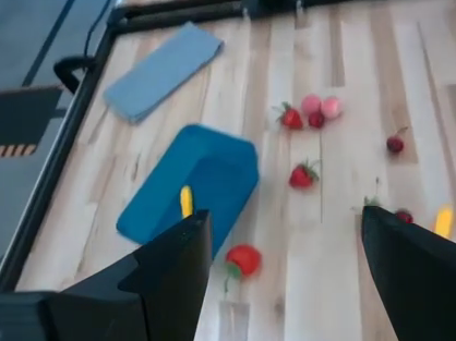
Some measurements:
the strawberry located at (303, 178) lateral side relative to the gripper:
right
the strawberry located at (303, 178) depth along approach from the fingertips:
35.1 cm
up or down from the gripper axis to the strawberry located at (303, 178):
down
